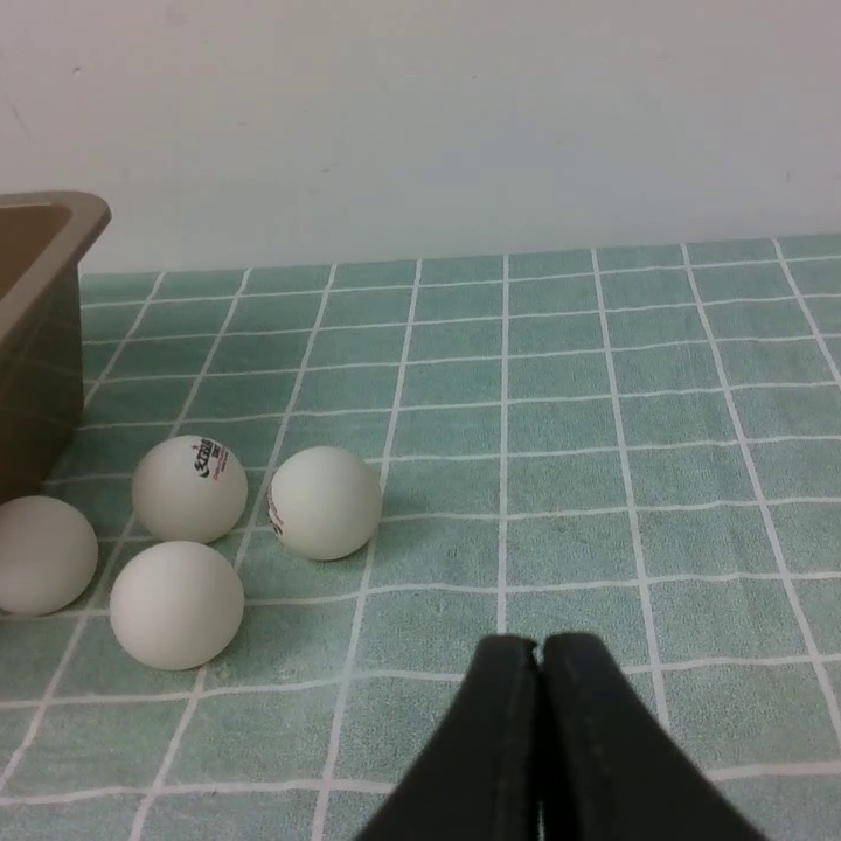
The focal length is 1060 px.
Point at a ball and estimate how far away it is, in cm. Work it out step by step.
Position in the image: (178, 603)
Opposite edges: (131, 560), (221, 651)
Span in the image = sqrt((221 - 131)^2 + (651 - 560)^2) = 128 px
Real span ≈ 4.0 cm
Distance from the camera = focal length * real span / span in the image = 1060 * 4.0 / 128 = 33.1 cm
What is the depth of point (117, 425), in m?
0.469
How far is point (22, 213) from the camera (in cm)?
44.5
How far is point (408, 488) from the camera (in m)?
0.412
